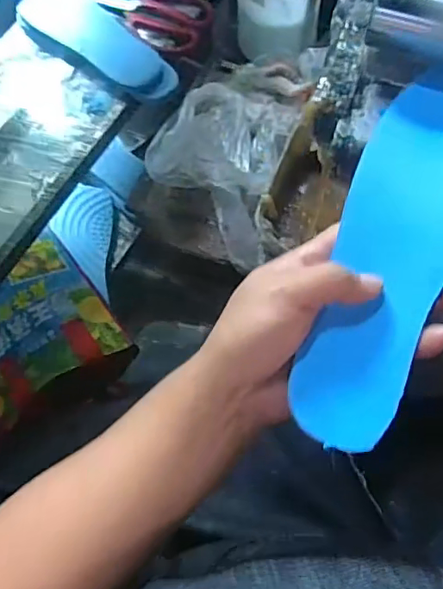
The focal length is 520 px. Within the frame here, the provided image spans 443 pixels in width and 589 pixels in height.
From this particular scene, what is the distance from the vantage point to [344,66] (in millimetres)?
342

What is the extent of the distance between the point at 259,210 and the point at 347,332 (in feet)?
0.727

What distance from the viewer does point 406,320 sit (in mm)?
285

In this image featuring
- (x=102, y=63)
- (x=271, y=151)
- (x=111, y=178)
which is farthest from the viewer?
(x=111, y=178)

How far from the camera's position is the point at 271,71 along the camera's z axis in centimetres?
54.5

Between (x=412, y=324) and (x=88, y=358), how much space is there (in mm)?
429

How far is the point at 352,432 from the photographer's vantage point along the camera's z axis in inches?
10.72

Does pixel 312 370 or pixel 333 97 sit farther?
pixel 333 97

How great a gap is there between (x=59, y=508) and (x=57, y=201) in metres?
0.384

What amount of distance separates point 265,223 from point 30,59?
39.0cm

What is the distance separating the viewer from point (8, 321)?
2.034ft

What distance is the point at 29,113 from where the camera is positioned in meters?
0.643

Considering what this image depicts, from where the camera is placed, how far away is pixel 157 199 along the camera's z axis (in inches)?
22.39

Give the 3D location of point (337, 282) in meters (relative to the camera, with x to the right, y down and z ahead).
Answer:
(0.062, -0.005, 0.276)

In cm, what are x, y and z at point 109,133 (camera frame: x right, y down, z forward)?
(-12.5, -17.9, 62.4)

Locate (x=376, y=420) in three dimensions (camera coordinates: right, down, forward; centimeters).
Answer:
(8.5, 7.0, 27.4)

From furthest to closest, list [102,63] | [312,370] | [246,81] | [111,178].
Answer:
1. [111,178]
2. [102,63]
3. [246,81]
4. [312,370]

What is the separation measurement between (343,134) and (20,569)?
1.058 ft

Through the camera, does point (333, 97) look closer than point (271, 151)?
Yes

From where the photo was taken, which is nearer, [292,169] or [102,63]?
[292,169]

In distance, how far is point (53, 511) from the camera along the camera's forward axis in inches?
12.09

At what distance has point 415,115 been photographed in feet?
1.045

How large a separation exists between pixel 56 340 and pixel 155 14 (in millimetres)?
413
